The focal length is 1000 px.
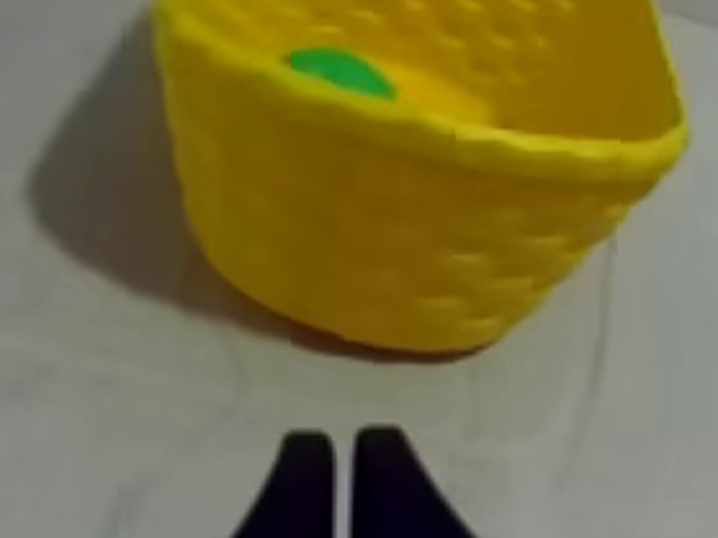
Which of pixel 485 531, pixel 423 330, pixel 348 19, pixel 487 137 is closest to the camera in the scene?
pixel 487 137

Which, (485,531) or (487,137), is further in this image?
(485,531)

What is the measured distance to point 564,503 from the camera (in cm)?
35.5

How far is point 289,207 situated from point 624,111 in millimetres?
151

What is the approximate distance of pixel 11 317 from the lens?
35.2cm

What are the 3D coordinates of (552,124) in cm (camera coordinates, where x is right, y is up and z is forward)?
(9.4, 7.0, 47.4)

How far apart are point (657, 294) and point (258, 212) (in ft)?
0.70

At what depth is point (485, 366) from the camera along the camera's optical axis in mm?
396

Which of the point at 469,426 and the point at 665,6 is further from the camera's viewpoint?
the point at 665,6

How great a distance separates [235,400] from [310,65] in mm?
173

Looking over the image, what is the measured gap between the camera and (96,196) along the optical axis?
0.41 meters

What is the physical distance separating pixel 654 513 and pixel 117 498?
0.651 ft

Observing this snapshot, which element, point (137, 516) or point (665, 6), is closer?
point (137, 516)

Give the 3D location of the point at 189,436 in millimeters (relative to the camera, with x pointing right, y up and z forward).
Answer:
(-58, -57, 335)

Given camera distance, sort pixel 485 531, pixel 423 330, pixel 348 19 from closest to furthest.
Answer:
pixel 485 531 → pixel 423 330 → pixel 348 19

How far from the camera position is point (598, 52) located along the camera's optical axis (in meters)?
0.45

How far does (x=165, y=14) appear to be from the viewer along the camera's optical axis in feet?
1.04

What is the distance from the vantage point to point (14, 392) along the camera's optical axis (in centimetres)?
32.8

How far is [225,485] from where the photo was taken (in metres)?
0.33

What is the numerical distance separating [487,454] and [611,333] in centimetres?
10.0

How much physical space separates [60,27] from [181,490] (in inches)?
11.17

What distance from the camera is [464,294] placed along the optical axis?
35.1 centimetres

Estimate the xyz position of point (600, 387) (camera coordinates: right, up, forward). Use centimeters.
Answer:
(10.0, -4.9, 40.4)
